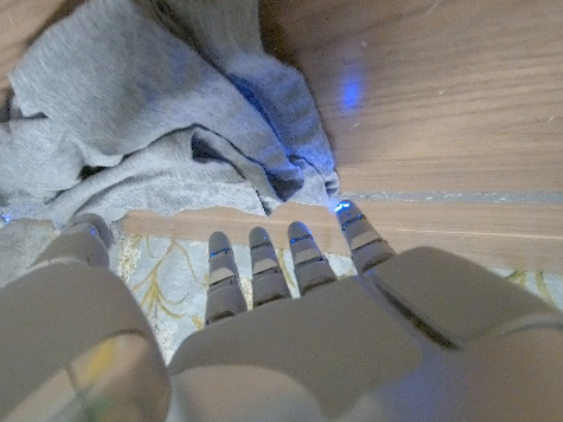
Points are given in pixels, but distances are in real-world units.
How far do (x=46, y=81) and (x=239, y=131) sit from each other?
9.4 centimetres

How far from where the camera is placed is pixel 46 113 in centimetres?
16.1

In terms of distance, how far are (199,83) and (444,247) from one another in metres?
0.358

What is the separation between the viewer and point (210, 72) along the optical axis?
0.136 m

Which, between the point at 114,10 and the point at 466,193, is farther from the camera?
the point at 466,193

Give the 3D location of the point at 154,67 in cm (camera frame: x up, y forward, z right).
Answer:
(5.6, 12.9, -5.5)

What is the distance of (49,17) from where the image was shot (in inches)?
4.90

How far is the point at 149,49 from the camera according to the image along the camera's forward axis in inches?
4.74

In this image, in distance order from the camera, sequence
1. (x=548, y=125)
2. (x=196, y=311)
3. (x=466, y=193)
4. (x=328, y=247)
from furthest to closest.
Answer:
(x=196, y=311) > (x=328, y=247) > (x=466, y=193) > (x=548, y=125)

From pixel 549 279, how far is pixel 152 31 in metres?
0.532

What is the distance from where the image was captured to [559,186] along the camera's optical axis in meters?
0.221

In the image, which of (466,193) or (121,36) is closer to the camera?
(121,36)

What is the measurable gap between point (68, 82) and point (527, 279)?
1.788 ft

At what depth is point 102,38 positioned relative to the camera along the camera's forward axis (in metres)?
0.113

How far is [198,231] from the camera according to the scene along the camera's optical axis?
0.522 m

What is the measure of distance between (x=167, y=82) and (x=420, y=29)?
0.102 meters

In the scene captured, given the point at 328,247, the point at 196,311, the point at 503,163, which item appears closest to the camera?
the point at 503,163

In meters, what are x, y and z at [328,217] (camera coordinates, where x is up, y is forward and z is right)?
(-0.007, 0.349, 0.048)

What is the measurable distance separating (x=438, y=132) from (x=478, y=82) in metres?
0.037

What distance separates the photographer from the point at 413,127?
176 mm

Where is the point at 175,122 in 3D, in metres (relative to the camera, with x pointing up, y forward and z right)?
(0.045, 0.169, -0.060)

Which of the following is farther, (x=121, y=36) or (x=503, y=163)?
(x=503, y=163)

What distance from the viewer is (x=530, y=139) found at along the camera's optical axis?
177 millimetres
